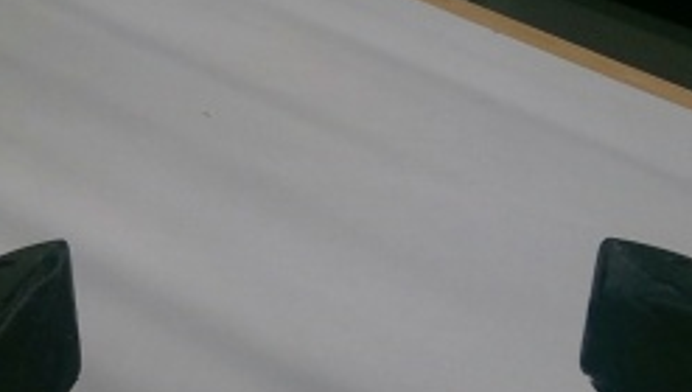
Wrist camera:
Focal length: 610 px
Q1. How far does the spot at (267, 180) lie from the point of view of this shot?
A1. The spot at (267, 180) sits about 24.0 centimetres away.

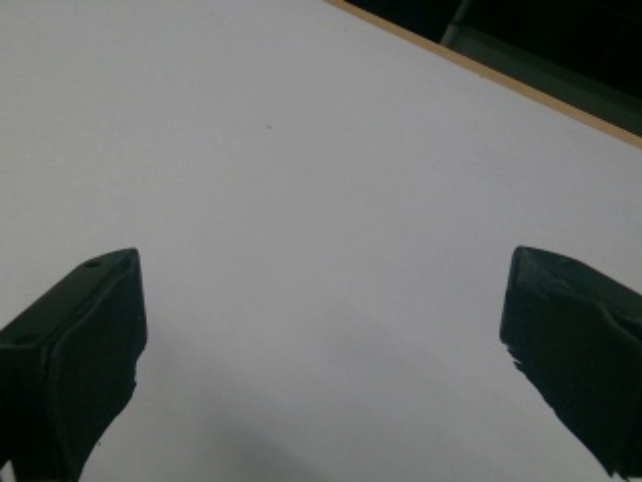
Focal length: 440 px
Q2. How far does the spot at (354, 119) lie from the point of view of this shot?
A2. The spot at (354, 119) sits about 27.9 centimetres away.

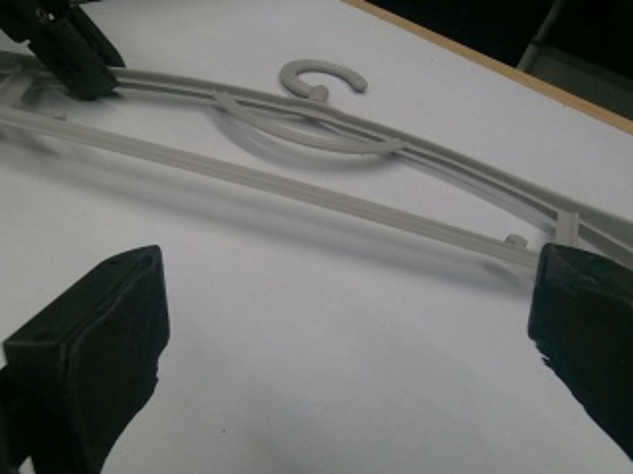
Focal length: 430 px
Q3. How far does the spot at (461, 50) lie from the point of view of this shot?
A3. The spot at (461, 50) sits about 50.0 centimetres away.

